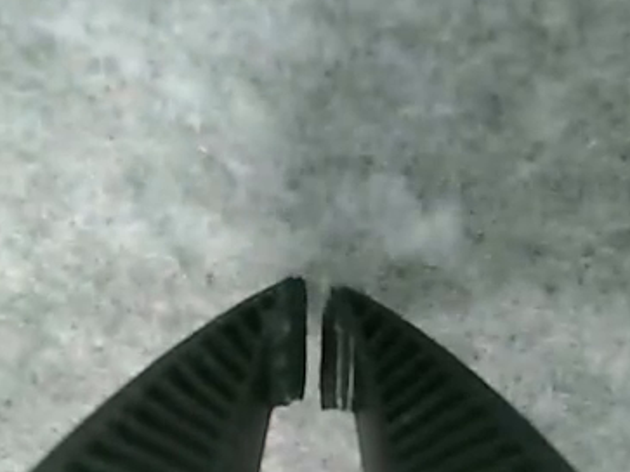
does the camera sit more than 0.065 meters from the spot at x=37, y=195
yes
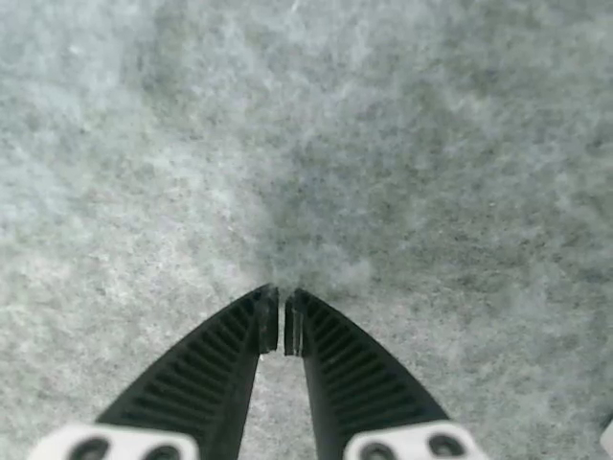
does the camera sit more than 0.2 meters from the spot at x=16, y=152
no
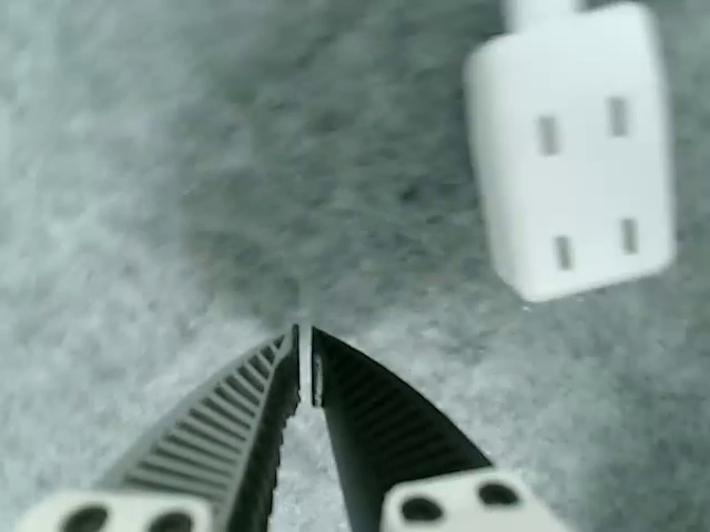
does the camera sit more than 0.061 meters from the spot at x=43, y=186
yes
